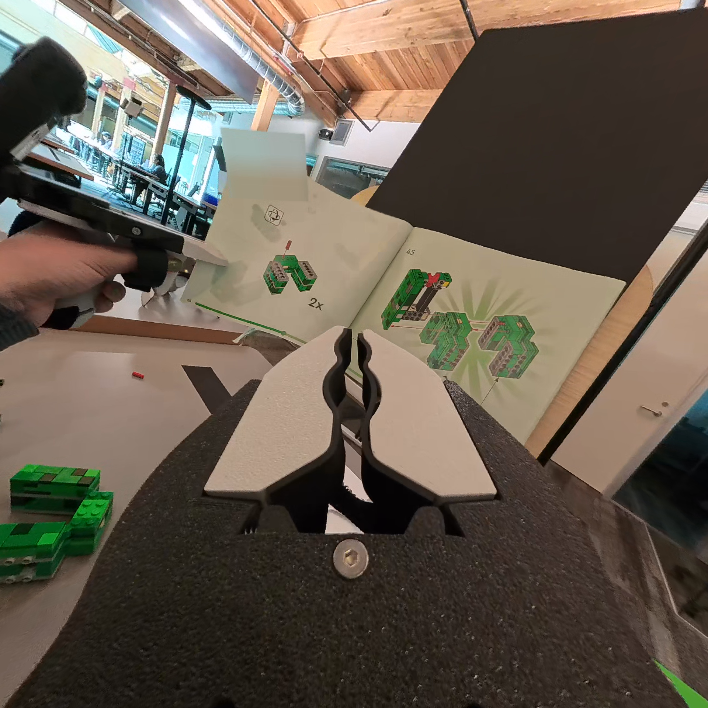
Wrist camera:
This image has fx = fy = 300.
[request] What's the length of the vector from pixel (506,506) to the black board @ (555,153), in centimetres?
[reply] 35.0 centimetres
[request] What's the length of the vector from pixel (693,410) to the grey table @ (96,402), in centimetres?
[reply] 401.0 centimetres
[request] What's the length of the vector from pixel (457,439) to pixel (706,390), in centimetres?
[reply] 392.2 centimetres
[request] What's the length of the vector from pixel (199,348) to pixel (87,292), in centimetres?
[reply] 35.4 centimetres
[request] Check: the grey table @ (96,402) nearer than 90 centimetres to camera? Write 1 for yes and 0 for no.
[reply] 1
[request] Under 20 centimetres from the camera, the black board @ (555,153)? Write 1 for yes and 0 for no.
[reply] 0
[request] How far does the camera sit from pixel (693,410), in centimetres?
[reply] 260.8 centimetres
[request] What's the camera depth reading for pixel (199,348), in centimetres?
[reply] 58.0 centimetres
